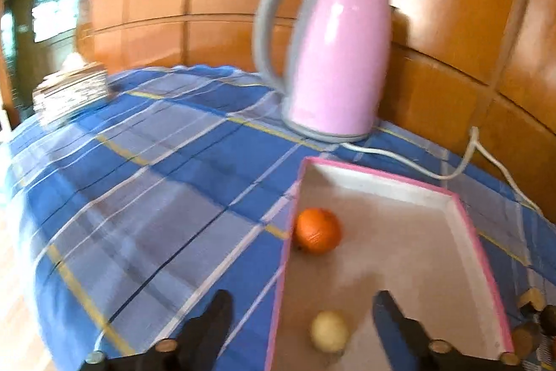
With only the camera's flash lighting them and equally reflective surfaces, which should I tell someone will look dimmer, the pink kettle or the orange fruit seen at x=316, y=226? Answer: the pink kettle
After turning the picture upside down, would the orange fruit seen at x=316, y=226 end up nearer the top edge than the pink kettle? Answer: yes
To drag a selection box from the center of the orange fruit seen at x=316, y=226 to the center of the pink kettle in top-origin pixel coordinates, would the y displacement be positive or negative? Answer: negative
